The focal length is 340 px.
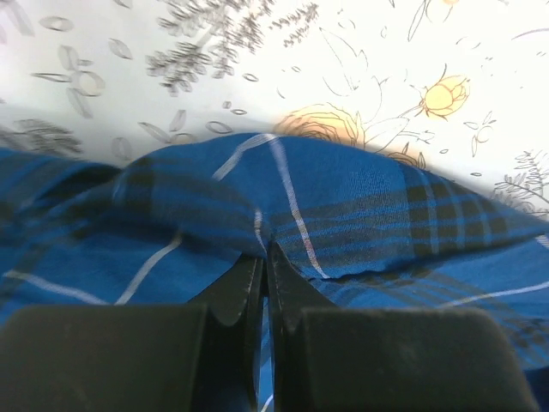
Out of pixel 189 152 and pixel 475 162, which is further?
pixel 475 162

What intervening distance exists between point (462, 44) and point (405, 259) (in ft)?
0.296

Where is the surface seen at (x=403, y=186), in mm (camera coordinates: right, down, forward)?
(58, -10, 142)

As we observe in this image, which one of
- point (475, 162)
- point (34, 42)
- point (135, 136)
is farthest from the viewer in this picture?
point (475, 162)

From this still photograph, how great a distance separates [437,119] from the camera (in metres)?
0.138

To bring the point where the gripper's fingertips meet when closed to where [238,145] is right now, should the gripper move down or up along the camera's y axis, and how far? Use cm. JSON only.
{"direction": "up", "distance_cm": 4.1}

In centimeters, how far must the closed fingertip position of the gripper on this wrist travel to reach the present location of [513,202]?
13.3

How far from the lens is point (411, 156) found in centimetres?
14.6

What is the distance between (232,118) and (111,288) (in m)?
0.087

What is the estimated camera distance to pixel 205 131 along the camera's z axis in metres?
0.125

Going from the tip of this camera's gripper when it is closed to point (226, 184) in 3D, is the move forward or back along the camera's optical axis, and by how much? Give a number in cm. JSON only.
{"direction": "back", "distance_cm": 2.3}

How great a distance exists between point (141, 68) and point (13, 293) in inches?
3.91

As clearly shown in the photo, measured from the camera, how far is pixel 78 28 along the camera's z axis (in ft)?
0.330

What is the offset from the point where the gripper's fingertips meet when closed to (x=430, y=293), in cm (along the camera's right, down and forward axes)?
(8.1, 2.3, 1.5)

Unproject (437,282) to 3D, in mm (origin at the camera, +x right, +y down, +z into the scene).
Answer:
(82, 36, 163)

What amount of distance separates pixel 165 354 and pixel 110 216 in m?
0.106

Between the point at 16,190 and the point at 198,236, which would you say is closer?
the point at 16,190

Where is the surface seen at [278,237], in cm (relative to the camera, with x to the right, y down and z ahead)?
(0.4, 1.2, 13.9)

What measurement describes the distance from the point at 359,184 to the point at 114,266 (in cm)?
10.5

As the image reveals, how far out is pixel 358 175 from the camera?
5.34 inches

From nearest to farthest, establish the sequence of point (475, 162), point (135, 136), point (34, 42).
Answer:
point (34, 42) → point (135, 136) → point (475, 162)

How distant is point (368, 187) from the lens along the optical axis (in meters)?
0.138

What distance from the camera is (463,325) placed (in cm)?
3.2

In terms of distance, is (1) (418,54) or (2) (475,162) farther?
(2) (475,162)

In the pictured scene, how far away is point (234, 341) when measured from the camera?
4.6 centimetres

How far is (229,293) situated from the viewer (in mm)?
87
